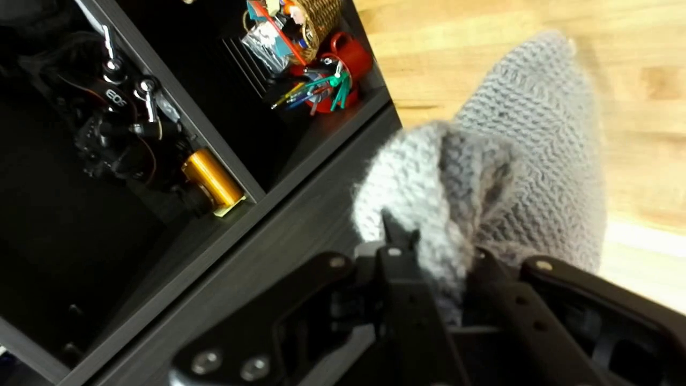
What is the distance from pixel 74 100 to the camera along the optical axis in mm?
660

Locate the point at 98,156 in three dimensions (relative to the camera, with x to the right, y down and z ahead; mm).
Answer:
(-435, -65, 698)

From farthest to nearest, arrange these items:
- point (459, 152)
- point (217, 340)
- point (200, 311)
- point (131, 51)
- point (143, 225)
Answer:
1. point (143, 225)
2. point (200, 311)
3. point (131, 51)
4. point (459, 152)
5. point (217, 340)

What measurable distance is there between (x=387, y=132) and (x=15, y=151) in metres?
0.71

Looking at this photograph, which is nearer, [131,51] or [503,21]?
[503,21]

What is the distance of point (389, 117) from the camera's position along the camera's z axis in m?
0.86

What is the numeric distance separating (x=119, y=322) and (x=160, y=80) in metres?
0.39

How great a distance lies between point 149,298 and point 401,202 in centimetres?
61.5

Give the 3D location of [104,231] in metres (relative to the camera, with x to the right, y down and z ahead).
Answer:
(-0.491, 0.078, 0.810)

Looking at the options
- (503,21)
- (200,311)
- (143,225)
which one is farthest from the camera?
(143,225)

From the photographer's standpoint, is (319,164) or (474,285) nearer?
(474,285)

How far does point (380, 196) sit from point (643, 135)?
0.887 ft

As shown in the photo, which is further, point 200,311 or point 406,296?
point 200,311

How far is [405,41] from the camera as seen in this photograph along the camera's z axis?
0.40 meters

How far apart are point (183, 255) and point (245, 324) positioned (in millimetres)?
661

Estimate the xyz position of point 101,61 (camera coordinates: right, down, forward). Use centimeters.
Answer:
(-38.9, -21.3, 63.3)

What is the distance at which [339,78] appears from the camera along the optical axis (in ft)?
2.52

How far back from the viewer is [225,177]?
690 mm

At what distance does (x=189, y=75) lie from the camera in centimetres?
81.6

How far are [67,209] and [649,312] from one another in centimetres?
90.7

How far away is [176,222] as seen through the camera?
0.87 m

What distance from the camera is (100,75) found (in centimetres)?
63.7

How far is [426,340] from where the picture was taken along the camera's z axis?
0.264 feet
